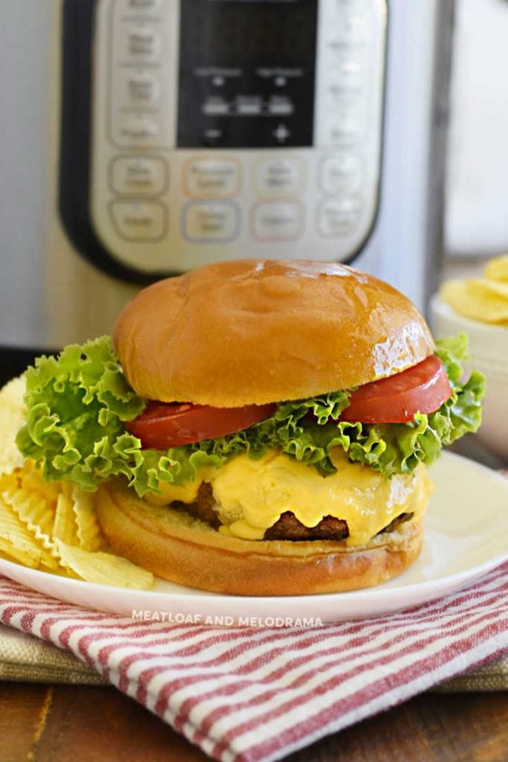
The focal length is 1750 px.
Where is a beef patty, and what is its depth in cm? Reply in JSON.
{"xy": [284, 520], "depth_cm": 60.6}
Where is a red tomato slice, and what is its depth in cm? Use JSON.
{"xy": [192, 423], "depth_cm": 60.7}
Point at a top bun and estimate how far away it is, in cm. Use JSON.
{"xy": [264, 332], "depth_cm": 60.1}
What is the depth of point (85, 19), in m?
0.70
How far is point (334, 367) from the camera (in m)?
0.60
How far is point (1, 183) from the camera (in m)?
0.73
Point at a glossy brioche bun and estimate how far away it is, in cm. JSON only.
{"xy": [245, 558], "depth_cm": 60.6}
